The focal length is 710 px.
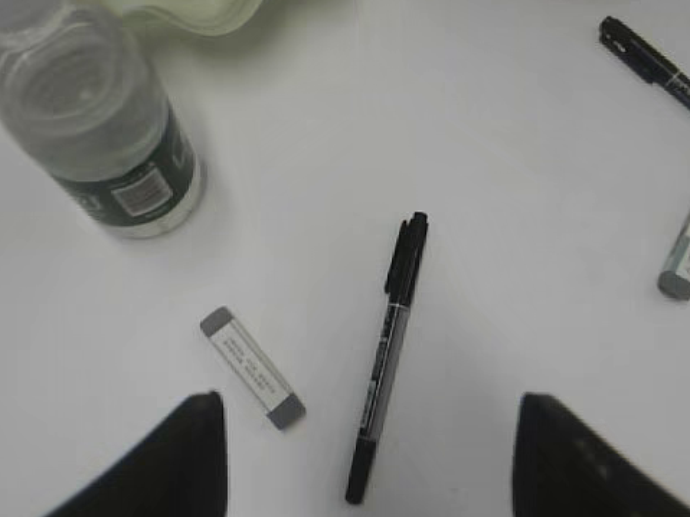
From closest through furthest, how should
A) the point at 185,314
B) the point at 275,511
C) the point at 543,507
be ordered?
1. the point at 543,507
2. the point at 275,511
3. the point at 185,314

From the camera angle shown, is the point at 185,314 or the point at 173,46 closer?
the point at 185,314

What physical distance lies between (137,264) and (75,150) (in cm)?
9.9

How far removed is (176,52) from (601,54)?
0.761ft

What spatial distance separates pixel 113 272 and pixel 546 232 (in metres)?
0.218

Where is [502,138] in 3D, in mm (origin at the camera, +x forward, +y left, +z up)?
(373, -83, 63)

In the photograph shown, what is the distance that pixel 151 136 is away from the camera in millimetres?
284

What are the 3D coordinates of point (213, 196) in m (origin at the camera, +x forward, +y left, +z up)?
(0.365, 0.067, 0.032)

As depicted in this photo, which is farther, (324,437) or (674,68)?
(674,68)

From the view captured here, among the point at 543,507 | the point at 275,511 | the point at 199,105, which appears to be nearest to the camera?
the point at 543,507

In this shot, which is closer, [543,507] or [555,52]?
[543,507]

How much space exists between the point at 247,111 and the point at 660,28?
23.1 centimetres

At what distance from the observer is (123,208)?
31.0 cm

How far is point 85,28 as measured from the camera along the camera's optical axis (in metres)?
0.243

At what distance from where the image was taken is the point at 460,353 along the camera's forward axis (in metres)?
0.341

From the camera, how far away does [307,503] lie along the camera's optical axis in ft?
1.060

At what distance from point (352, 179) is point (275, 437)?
134mm

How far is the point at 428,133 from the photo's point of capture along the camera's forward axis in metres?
0.374

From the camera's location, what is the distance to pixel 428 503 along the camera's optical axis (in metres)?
0.322

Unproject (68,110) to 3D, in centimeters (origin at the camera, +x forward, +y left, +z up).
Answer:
(25.3, 9.8, 5.3)

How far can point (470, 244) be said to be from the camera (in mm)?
357

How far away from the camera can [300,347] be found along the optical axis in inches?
13.50
